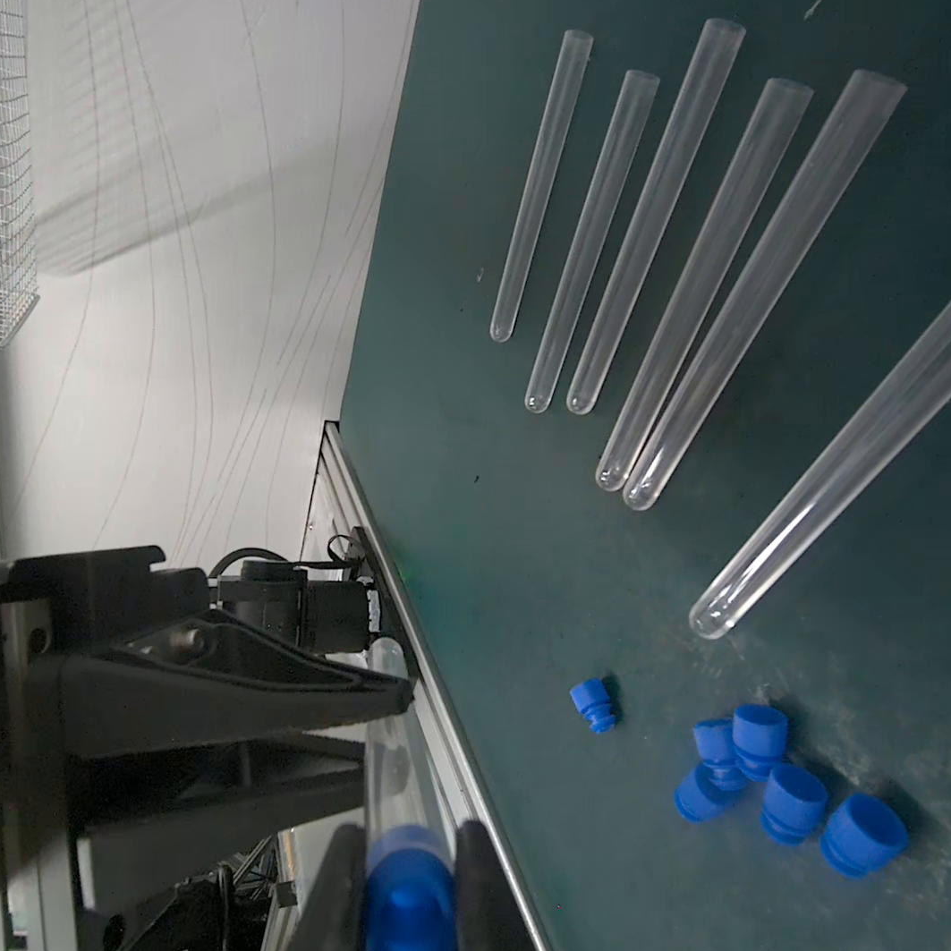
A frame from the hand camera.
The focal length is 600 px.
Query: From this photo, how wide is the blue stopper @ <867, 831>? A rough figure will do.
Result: 2 centimetres
